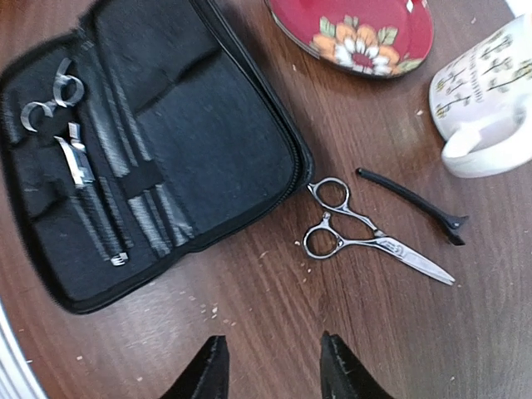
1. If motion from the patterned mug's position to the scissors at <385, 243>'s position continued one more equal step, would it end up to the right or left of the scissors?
Left.
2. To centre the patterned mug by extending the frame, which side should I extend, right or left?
Right.
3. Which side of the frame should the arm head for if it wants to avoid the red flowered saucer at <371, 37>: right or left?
Left.
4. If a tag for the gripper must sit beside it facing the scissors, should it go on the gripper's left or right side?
Right.
